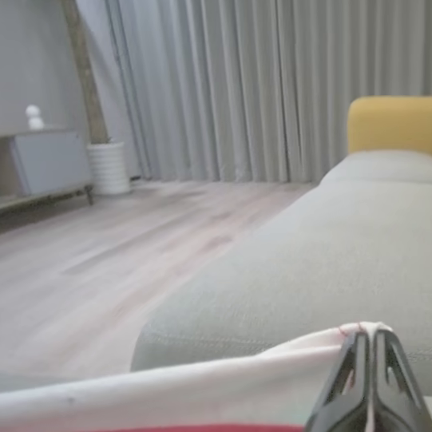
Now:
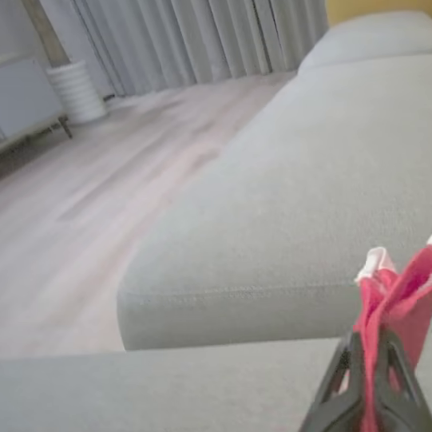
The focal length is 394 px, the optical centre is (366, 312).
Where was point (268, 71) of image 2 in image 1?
[286, 181]
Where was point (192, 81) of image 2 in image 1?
[215, 177]
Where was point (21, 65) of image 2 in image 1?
[65, 136]
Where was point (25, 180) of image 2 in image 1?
[38, 233]
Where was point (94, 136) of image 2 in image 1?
[114, 208]
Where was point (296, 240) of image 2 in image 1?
[326, 306]
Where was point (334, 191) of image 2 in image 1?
[361, 272]
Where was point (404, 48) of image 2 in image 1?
[416, 177]
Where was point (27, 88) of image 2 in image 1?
[65, 155]
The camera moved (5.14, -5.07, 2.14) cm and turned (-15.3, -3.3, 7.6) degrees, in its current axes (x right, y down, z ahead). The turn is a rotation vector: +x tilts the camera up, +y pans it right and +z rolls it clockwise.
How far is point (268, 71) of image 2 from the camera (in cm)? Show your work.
Match in image 1: (286, 181)
Lens distortion: small
Without the rotation = (286, 181) rotated by (15.3, 3.3, -7.6) degrees = (274, 65)
Disparity in x = 274 - 268 = 6 px, too small to triangulate
Estimated depth ≈ 305.7 cm
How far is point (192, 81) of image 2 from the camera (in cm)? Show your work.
Match in image 1: (215, 177)
Lens distortion: small
Without the rotation = (215, 177) rotated by (15.3, 3.3, -7.6) degrees = (197, 73)
Disparity in y = 73 - 81 = -8 px, too small to triangulate
Estimated depth ≈ 313.2 cm
